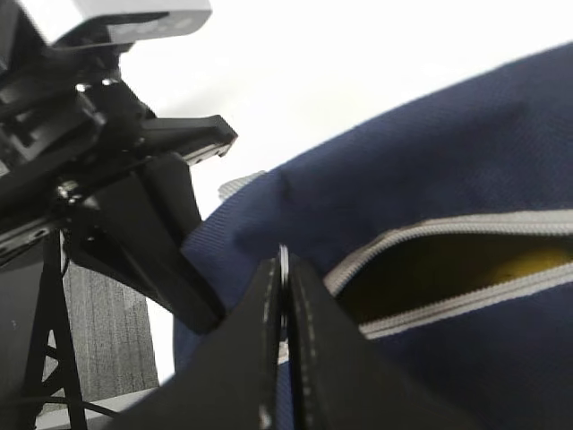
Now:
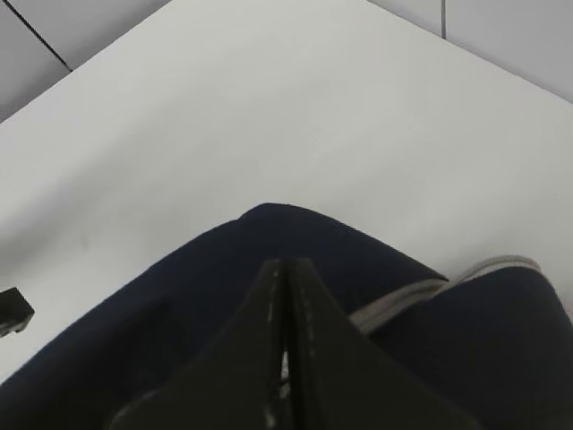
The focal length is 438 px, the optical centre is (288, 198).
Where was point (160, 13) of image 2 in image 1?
out of view
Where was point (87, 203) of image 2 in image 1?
[232, 89]
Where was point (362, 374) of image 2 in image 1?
on the gripper
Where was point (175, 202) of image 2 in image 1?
[319, 93]
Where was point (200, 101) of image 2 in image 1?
out of view
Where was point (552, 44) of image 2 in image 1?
out of view
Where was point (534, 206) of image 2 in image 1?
out of view
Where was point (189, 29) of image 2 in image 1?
out of view
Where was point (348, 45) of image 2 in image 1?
out of view
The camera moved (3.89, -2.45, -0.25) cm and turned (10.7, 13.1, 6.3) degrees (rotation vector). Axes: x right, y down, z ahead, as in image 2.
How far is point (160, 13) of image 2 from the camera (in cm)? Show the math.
Match in image 1: out of view, so can't triangulate
Depth by eye ≈ 70.1 cm
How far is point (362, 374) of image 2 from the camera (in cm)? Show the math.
Match in image 1: it moves with the camera, so can't triangulate
Depth by eye ≈ 6.9 cm
